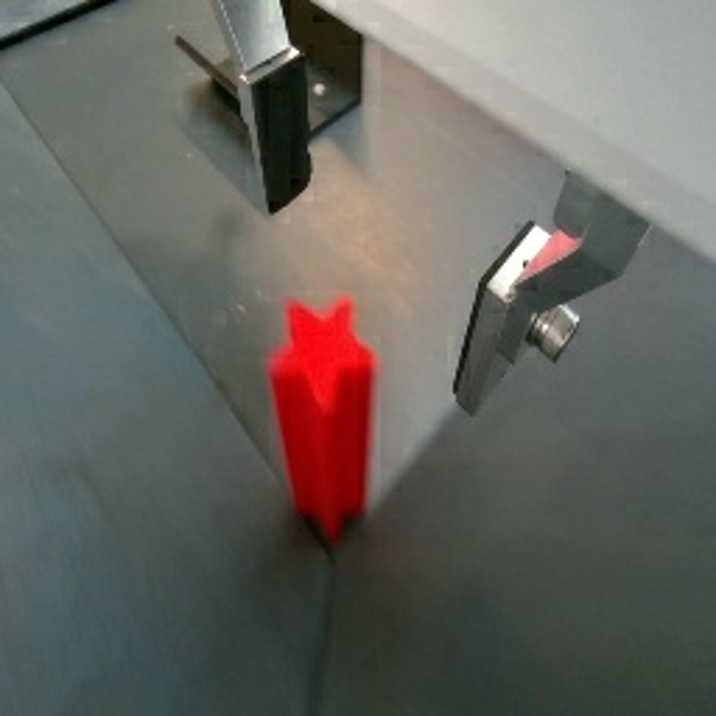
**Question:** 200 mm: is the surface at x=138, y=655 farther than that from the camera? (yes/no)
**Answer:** no

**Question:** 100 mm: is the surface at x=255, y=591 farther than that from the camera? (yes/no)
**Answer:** yes

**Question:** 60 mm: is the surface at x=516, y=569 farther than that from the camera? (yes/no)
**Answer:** yes

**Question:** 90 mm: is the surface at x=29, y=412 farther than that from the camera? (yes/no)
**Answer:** yes

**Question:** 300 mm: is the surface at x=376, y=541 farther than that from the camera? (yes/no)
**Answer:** no

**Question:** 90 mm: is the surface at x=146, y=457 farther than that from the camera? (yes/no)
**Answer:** yes

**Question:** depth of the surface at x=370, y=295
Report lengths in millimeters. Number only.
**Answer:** 287

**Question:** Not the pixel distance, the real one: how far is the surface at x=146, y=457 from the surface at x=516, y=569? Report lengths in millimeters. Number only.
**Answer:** 144

